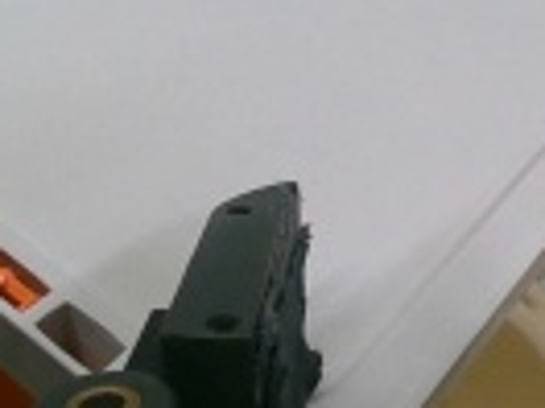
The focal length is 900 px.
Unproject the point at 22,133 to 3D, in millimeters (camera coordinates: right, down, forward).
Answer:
(-35, -10, 131)

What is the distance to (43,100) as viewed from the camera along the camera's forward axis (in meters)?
0.136

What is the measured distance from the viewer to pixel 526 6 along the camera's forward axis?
6.60 inches

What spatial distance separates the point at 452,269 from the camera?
0.395ft

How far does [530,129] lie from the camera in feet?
0.473

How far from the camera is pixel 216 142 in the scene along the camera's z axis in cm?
13.5

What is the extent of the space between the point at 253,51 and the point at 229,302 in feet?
0.259

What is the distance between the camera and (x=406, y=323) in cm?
10.7

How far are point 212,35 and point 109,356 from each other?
69 millimetres

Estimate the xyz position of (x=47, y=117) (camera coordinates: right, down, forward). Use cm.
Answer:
(-3.2, -1.2, 13.4)

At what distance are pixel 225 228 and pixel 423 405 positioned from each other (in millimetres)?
28

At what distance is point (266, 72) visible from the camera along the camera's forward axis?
147mm

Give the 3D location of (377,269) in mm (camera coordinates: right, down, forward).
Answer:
(14, 9, 121)

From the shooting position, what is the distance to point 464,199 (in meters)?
0.132

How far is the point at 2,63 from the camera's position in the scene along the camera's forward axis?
0.140 m
